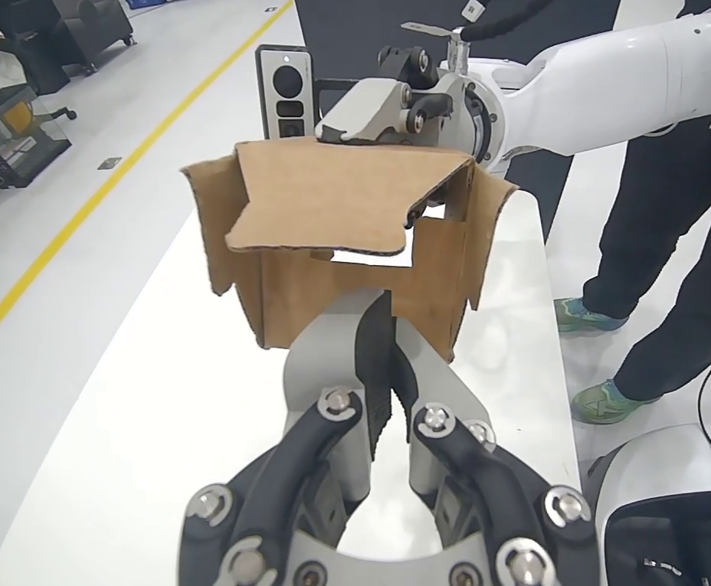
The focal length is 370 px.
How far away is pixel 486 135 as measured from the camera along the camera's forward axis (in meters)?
0.253

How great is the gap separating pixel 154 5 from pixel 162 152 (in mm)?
3995

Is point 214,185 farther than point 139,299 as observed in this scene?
No

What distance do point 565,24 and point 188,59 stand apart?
3473 mm

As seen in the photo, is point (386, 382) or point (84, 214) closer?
point (386, 382)

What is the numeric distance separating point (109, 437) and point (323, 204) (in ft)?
1.579

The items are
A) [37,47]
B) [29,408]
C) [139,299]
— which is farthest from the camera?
[37,47]

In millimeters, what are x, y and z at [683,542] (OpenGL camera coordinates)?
(609, -464, -557)

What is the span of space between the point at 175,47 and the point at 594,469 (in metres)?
4.510

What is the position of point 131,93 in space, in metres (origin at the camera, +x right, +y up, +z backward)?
(-1.745, 1.549, -3.030)

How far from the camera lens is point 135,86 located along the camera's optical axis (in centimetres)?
312.2

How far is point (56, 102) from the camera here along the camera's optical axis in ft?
10.539

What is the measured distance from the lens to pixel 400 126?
0.167 m

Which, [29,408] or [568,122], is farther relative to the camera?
[29,408]

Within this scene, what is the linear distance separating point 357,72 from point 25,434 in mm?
1542

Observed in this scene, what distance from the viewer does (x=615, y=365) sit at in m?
1.029

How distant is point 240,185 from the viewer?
0.120 meters

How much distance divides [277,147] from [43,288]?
2.065 m

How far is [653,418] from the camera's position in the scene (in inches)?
36.02

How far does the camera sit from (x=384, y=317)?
4.63 inches

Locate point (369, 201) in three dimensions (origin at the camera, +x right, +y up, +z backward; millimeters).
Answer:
(4, 24, -97)

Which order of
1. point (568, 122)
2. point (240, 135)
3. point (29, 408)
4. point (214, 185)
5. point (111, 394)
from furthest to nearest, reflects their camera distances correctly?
point (240, 135), point (29, 408), point (111, 394), point (568, 122), point (214, 185)

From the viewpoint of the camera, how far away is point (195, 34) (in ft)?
12.405
